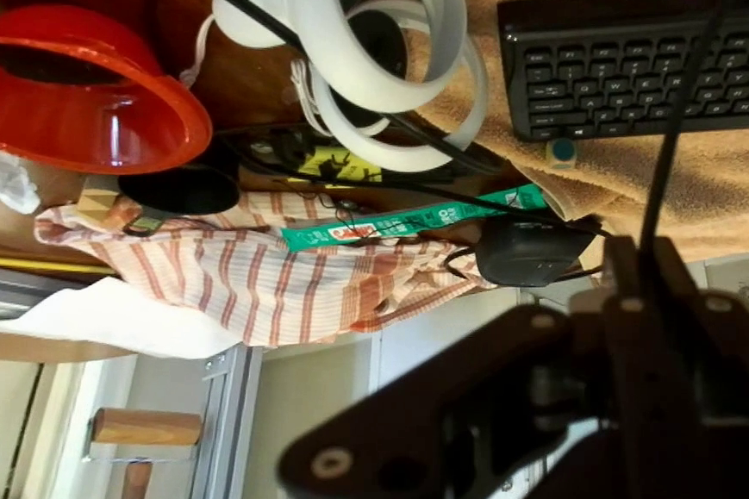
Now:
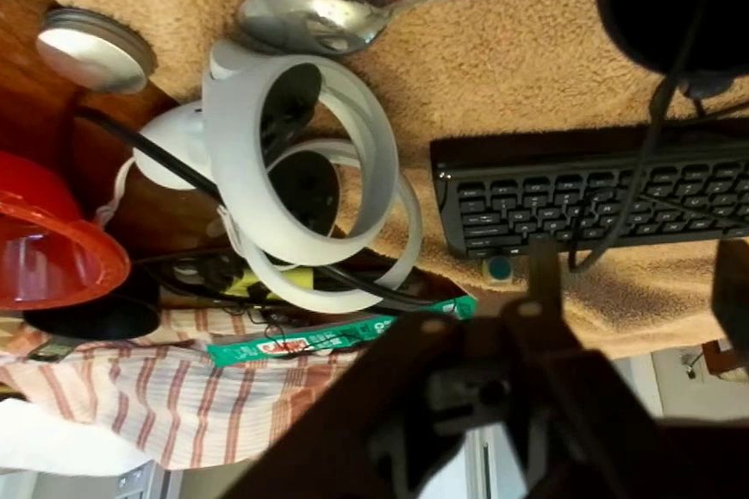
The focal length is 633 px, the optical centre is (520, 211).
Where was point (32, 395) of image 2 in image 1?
[127, 274]
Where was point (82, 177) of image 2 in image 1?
[164, 43]
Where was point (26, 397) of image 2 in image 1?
[121, 276]
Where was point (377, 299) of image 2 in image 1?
[446, 158]
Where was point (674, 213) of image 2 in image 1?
[746, 89]
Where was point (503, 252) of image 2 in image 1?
[567, 132]
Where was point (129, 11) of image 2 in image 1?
out of view
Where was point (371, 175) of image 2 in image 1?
[439, 32]
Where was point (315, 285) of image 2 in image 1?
[386, 143]
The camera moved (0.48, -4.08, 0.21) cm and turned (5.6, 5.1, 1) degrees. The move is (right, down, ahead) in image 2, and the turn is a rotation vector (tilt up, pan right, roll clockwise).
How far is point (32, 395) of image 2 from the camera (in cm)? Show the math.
Same point in image 1: (127, 274)
Lens distortion: small
With the camera's turn undone = (127, 274) rotated by (-5.6, -5.1, -1) degrees = (39, 351)
Parallax in y = 351 - 395 = -44 px
Pixels from centre = 351 - 211 = 140 px
Depth = (focal length * move down - pixels from centre * move ahead) / parallax = (633 * (-4.08) - 140 * 0.21) / (-44) = (-2582.64 - 29.4) / (-44) = -2612.04 / (-44) = 59.4 cm
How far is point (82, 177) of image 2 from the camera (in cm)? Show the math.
Same point in image 1: (164, 43)
Lens distortion: small
With the camera's turn undone = (164, 43) rotated by (-5.6, -5.1, -1) degrees = (92, 107)
Parallax in y = 107 - 177 = -70 px
Pixels from centre = 107 - 211 = -104 px
Depth = (focal length * move down - pixels from centre * move ahead) / parallax = (633 * (-4.08) - (-104) * 0.21) / (-70) = (-2582.64 - (-21.84)) / (-70) = -2560.8 / (-70) = 36.6 cm
